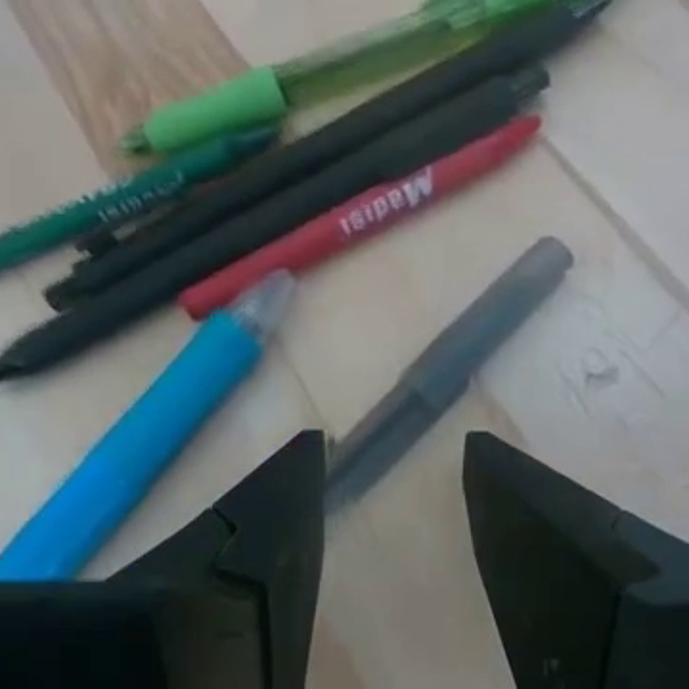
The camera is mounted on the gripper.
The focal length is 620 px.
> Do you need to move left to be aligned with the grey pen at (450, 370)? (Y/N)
N
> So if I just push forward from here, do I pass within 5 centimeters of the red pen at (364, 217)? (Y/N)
Y
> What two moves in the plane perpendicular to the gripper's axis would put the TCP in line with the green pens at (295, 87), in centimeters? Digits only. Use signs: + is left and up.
(2, 6)
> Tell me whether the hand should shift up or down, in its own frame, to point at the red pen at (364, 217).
up
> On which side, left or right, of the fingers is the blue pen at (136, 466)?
left
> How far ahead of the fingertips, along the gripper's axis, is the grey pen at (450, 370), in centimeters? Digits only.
2
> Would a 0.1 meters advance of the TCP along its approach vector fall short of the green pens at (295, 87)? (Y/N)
N
